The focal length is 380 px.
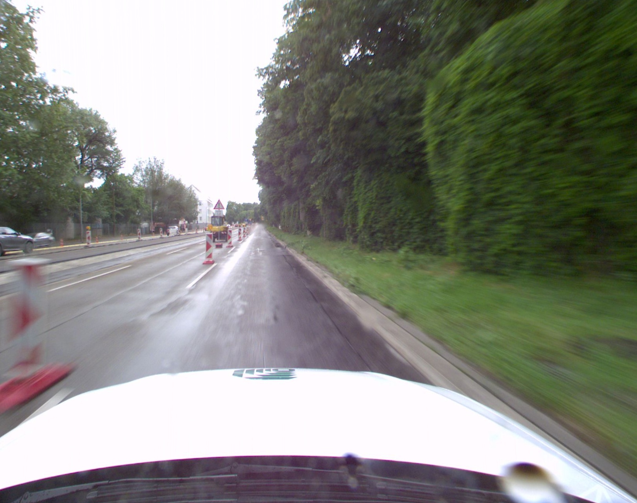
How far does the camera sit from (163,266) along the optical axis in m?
14.5

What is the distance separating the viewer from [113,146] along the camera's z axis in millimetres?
56396

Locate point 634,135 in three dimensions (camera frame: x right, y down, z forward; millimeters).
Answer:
(5227, -1976, 7294)

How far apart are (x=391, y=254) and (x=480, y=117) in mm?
5701

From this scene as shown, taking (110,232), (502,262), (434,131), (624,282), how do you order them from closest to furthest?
(624,282) < (502,262) < (434,131) < (110,232)

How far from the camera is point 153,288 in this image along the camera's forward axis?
929cm

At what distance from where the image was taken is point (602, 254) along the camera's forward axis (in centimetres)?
783

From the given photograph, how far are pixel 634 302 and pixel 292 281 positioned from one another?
6737mm

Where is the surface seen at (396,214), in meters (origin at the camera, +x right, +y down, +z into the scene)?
(2.66, -1.34, 14.33)

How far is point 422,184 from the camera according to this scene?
13.8m

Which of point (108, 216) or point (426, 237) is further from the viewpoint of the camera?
point (108, 216)

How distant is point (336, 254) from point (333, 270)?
12.6 ft

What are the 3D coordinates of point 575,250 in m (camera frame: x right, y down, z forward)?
(4.62, -0.06, 7.92)

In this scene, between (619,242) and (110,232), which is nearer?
(619,242)

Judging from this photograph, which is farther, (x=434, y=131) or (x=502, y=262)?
(x=434, y=131)

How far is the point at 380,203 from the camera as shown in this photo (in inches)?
584

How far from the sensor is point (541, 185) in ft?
26.1

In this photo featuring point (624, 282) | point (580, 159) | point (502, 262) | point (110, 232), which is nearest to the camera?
point (624, 282)

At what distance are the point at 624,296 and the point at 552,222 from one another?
1.80m

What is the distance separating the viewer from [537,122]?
7.75 metres

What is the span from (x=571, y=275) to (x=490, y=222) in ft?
5.12

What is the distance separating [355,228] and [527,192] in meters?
12.1

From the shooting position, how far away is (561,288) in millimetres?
7085
